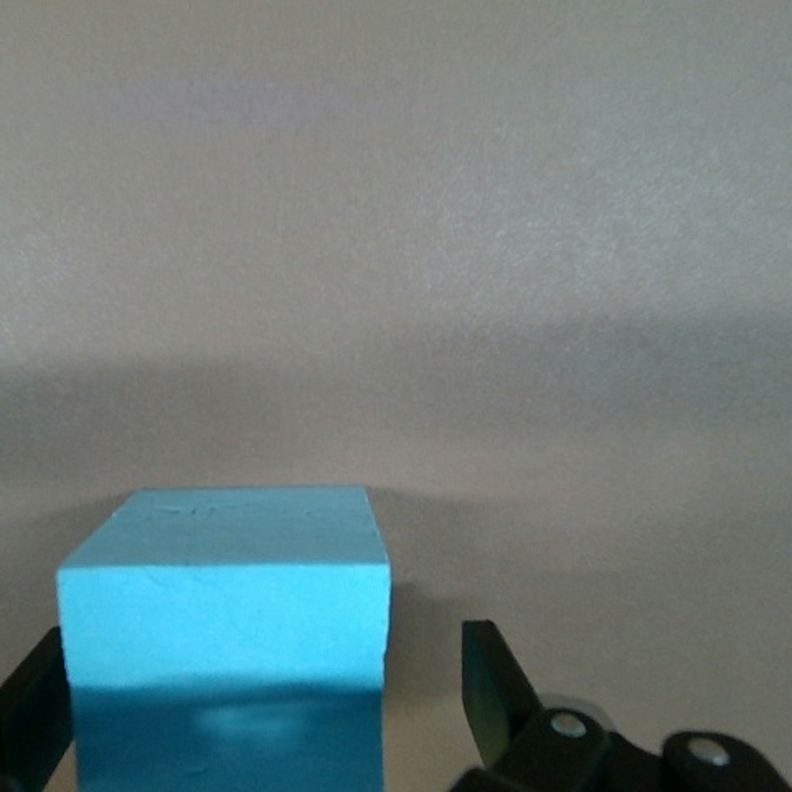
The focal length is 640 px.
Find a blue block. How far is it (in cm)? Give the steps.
Pixel: (225, 611)
Endpoints: (63, 639), (386, 639)
Span in the image = 386 − 63 = 323 px
True span ≈ 5.7 cm
Depth = focal length × true span ÷ span in the image = 640 × 5.7 ÷ 323 = 11.3 cm
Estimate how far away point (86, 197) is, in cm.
16.4
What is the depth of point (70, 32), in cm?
15.9
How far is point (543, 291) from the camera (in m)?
0.17
